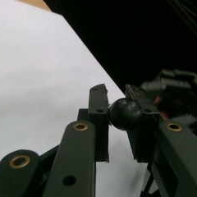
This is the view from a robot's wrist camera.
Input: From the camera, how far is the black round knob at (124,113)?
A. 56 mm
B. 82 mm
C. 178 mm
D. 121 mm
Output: B
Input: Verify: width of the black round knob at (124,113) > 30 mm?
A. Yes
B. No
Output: B
